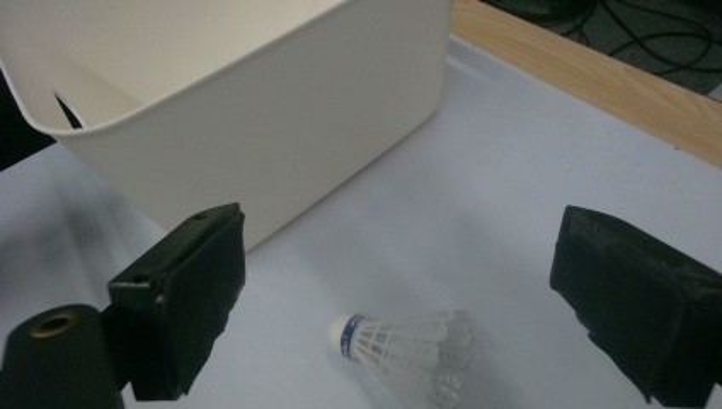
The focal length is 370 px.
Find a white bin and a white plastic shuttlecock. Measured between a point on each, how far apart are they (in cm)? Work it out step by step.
White bin: pixel (242, 97), depth ≈ 17.7 cm
White plastic shuttlecock: pixel (412, 351), depth ≈ 17.9 cm
Offset in the image plane ≈ 14.7 cm
Depth offset = 17.9 − 17.7 = 0.2 cm
Distance = √(offset in the image plane² + depth offset²) = √(14.7² + 0.2²) = 14.7 cm
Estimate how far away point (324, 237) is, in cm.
27.8
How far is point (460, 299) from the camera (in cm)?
24.2
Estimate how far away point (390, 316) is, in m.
0.242
